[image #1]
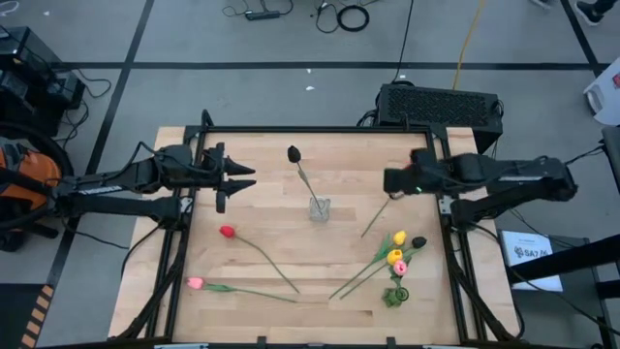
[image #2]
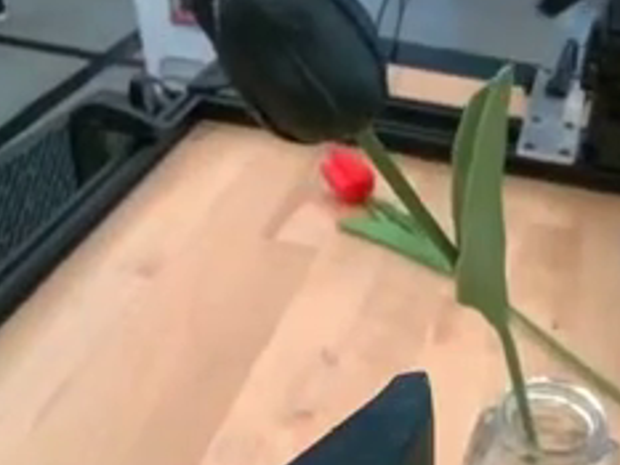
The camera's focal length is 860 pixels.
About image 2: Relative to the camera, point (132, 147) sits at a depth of 28.8 inches.
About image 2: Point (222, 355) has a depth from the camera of 21.8 inches.
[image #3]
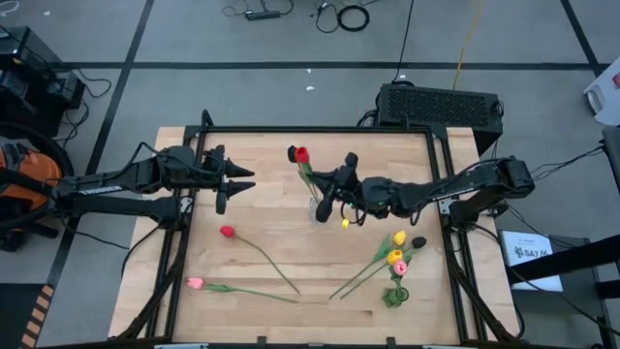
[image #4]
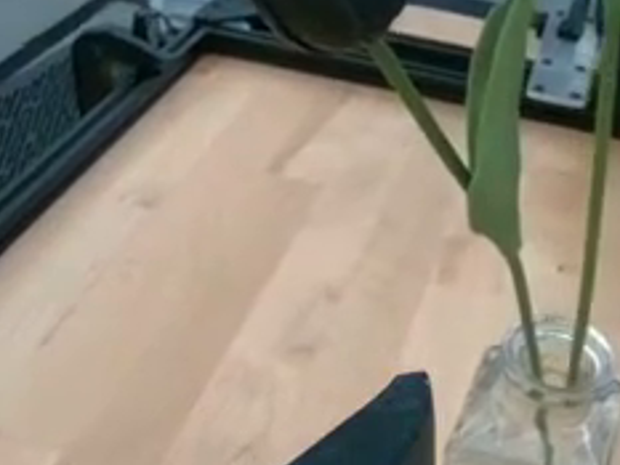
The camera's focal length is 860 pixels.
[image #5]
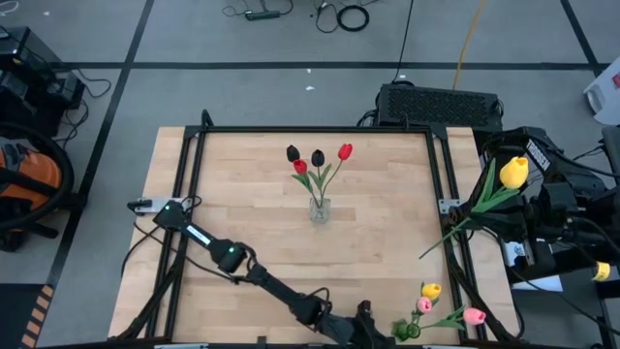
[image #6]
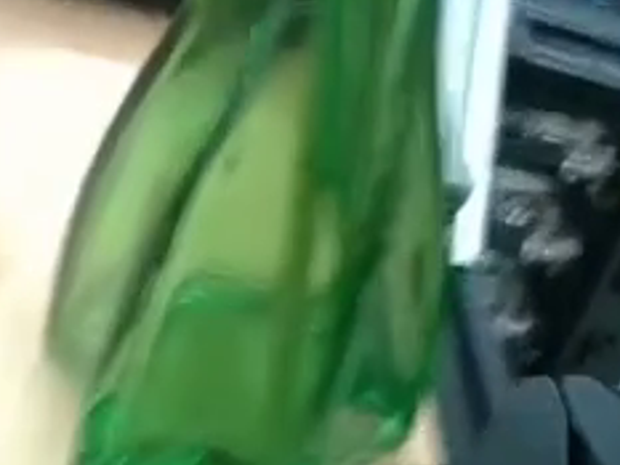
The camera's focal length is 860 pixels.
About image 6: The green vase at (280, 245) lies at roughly 5.0 inches from the camera.
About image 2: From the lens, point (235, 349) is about 22.0 inches away.
